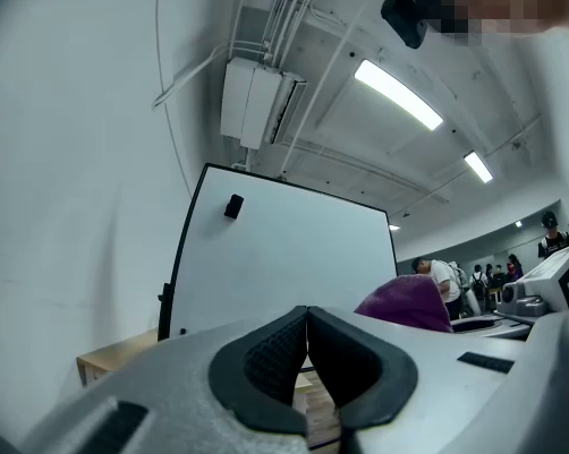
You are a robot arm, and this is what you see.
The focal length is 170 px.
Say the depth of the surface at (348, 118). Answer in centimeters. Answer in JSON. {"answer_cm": 211}
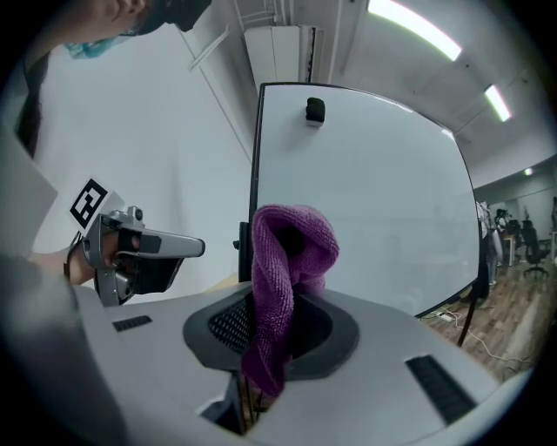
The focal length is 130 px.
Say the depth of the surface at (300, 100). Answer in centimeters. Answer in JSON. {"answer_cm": 37}
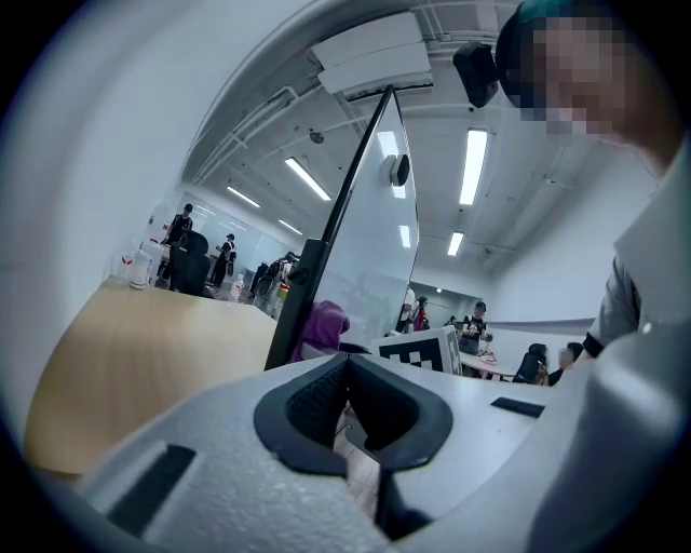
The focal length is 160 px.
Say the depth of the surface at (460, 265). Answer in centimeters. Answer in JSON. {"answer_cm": 434}
